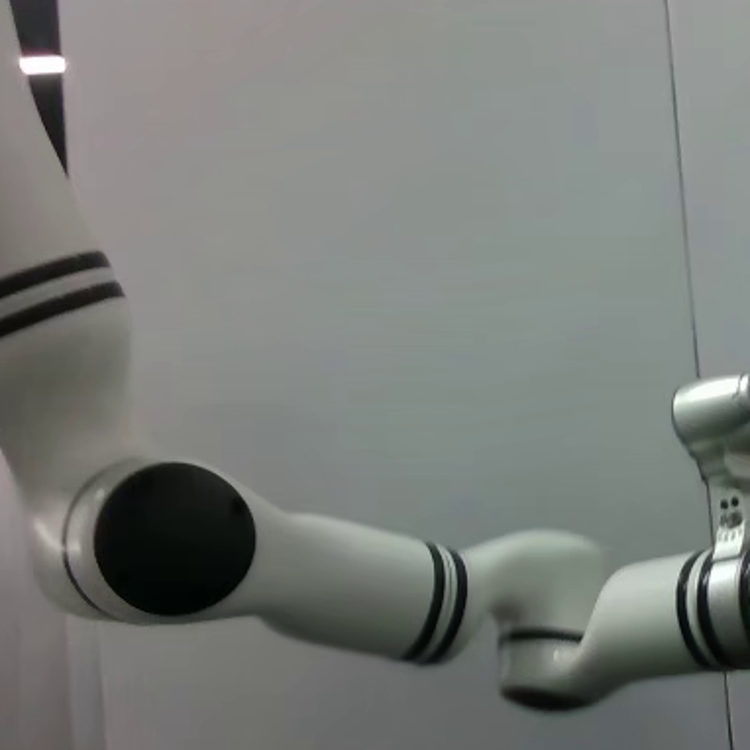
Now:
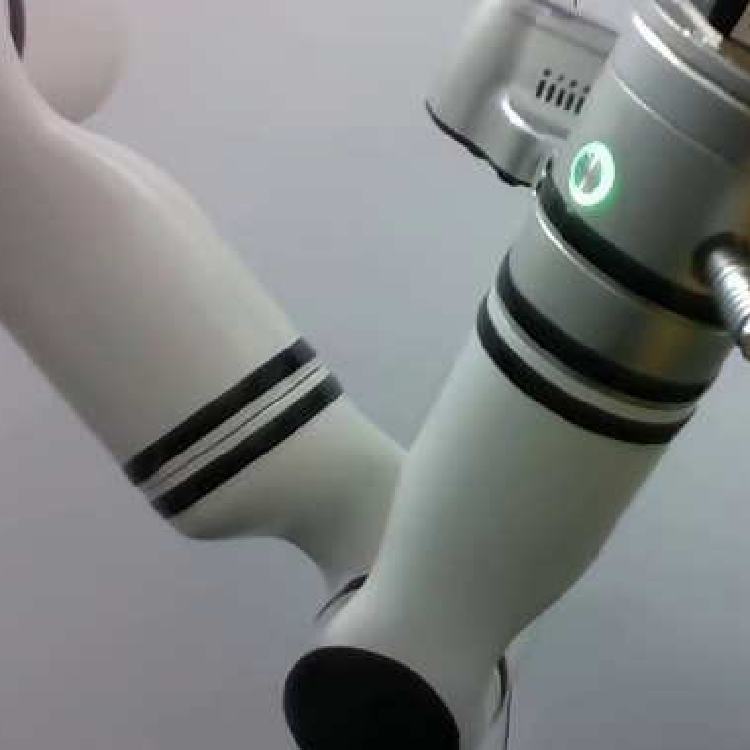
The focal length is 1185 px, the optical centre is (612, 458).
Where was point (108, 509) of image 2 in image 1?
[424, 707]
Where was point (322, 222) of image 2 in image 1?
[543, 458]
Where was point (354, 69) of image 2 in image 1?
[548, 338]
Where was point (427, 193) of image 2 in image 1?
[617, 418]
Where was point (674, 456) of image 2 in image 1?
out of view
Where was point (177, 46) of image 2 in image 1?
[420, 353]
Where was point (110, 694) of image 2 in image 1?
out of view
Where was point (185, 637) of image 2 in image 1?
out of view
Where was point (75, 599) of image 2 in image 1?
out of view
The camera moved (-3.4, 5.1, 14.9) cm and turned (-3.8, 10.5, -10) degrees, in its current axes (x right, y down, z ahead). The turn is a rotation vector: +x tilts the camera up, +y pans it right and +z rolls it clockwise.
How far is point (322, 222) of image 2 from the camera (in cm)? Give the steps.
Same point in image 1: (543, 458)
Lens distortion: small
Without the rotation = (543, 458) rotated by (3.8, -10.5, 10) degrees = (329, 347)
Parallax in y = 347 - 222 = 125 px
Pixels from centre = 347 - 458 = -111 px
Depth = (focal length * move down - pixels from centre * move ahead) / parallax = (1185 * 5.1 - (-111) * 14.9) / 125 = (6043.5 - (-1653.9)) / 125 = 7697.4 / 125 = 61.6 cm
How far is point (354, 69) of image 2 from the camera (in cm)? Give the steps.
Same point in image 1: (548, 338)
Lens distortion: small
Without the rotation = (548, 338) rotated by (3.8, -10.5, 10) degrees = (355, 225)
Parallax in y = 225 - 69 = 156 px
Pixels from centre = 225 - 458 = -233 px
Depth = (focal length * move down - pixels from centre * move ahead) / parallax = (1185 * 5.1 - (-233) * 14.9) / 156 = (6043.5 - (-3471.7)) / 156 = 9515.2 / 156 = 61.0 cm
